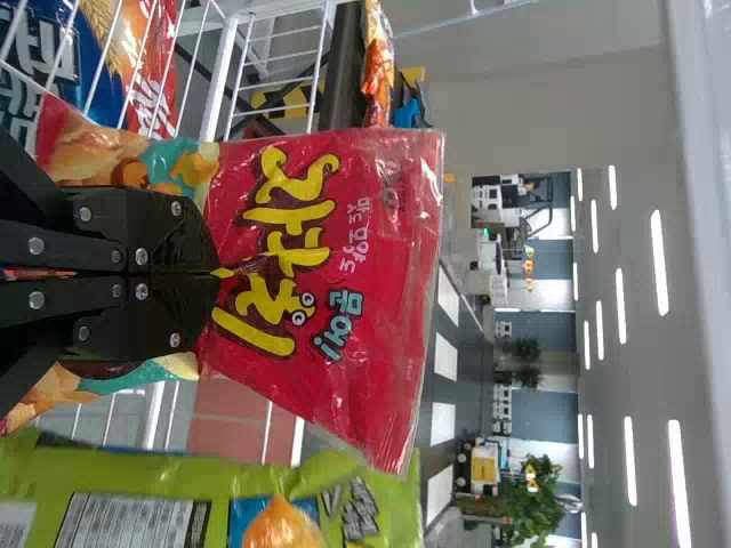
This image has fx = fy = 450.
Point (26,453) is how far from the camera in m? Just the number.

0.2

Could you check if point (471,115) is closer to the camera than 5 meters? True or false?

true

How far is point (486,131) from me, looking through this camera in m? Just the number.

2.0

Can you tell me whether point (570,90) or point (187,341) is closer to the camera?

point (187,341)

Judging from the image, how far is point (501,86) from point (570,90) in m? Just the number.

0.3

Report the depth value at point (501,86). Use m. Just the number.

1.8

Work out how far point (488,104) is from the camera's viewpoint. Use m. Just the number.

1.9

